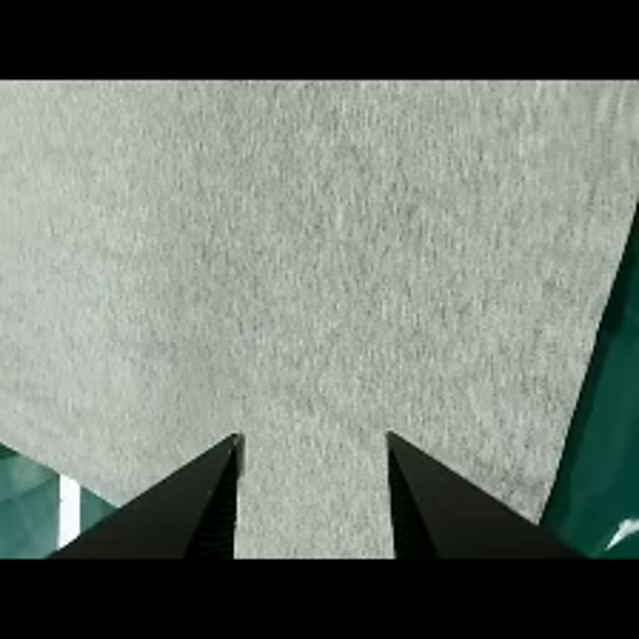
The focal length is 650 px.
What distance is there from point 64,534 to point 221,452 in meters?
0.385

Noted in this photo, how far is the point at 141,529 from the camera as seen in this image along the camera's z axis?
114 millimetres

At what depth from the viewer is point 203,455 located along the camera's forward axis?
0.501 ft

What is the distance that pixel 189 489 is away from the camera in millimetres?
131

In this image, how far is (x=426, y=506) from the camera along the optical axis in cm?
12.6

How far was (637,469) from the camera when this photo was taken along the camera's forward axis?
0.862 feet

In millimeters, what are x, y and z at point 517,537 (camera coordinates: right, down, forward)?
(40, 30, 108)

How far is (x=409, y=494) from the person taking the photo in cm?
13.6

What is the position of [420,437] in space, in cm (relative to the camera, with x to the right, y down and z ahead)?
(7.0, 4.1, 32.0)

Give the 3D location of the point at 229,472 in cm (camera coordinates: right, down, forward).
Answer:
(-1.1, 2.7, 14.9)

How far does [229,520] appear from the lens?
154 mm

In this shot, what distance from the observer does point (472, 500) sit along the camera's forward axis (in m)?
0.123

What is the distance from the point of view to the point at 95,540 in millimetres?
110
